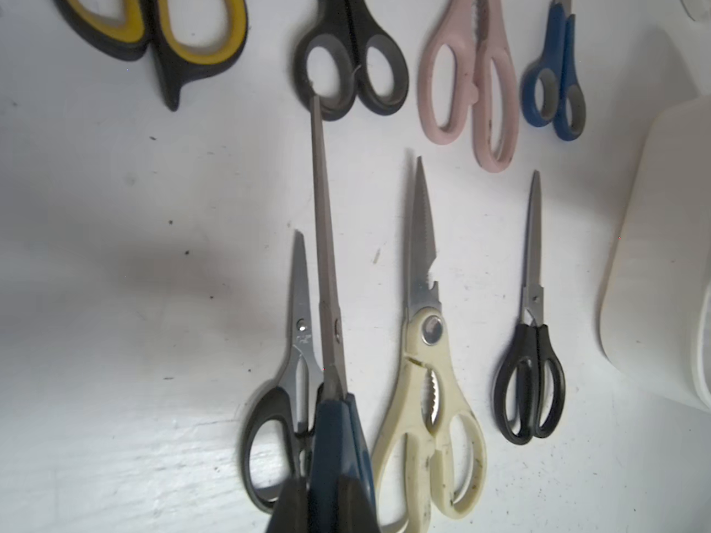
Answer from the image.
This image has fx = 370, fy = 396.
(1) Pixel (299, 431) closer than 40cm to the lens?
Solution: Yes
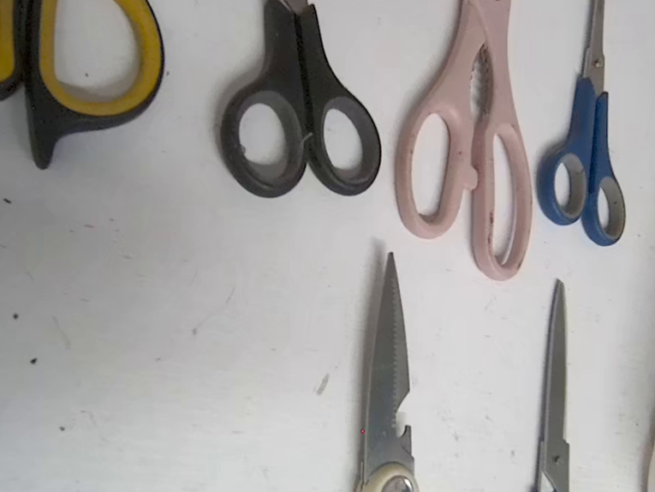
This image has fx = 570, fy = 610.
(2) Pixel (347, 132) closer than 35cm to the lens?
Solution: Yes
